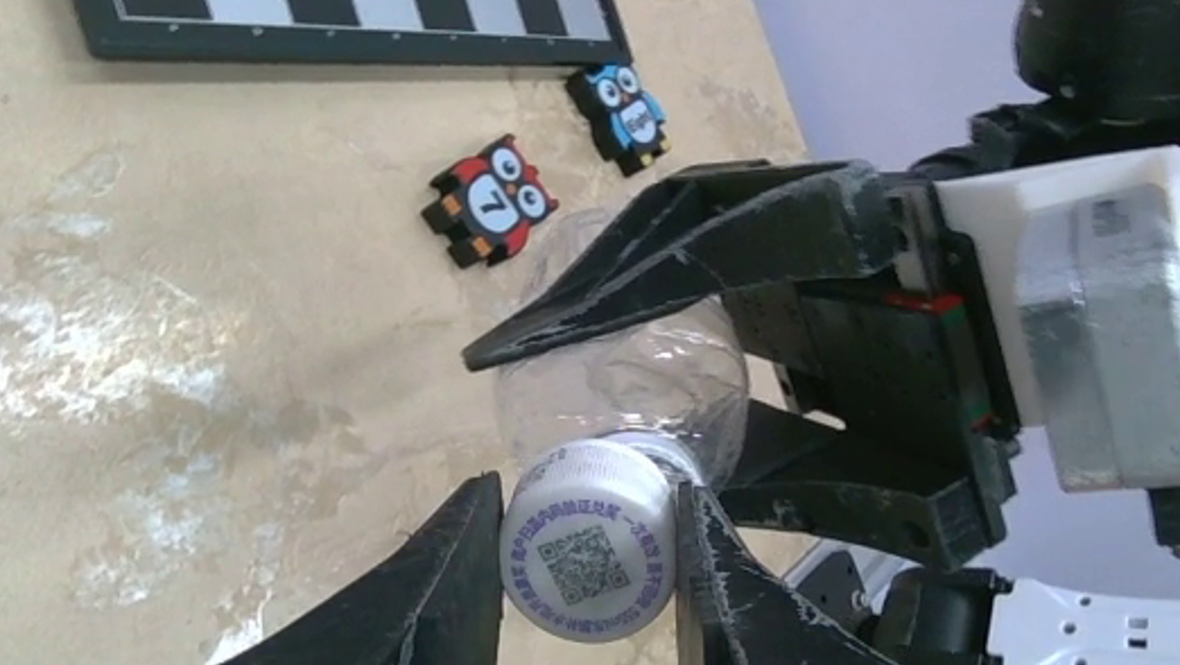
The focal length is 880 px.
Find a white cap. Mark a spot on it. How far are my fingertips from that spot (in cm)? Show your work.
Where the fingertips would meet: at (587, 499), depth ≈ 14.8 cm
White cap: at (588, 528), depth ≈ 13.5 cm
Forward = object depth − fingertip depth = 13.5 − 14.8 = -1.3 cm
Right of the fingertips ≈ 0.1 cm
Down from the fingertips ≈ 0.2 cm
Distance = √(forward² + right² + down²) = √((-1.3)² + 0.1² + 0.2²) = 1.3 cm
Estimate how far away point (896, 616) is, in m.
0.468
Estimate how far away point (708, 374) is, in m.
0.216
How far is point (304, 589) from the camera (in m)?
0.357
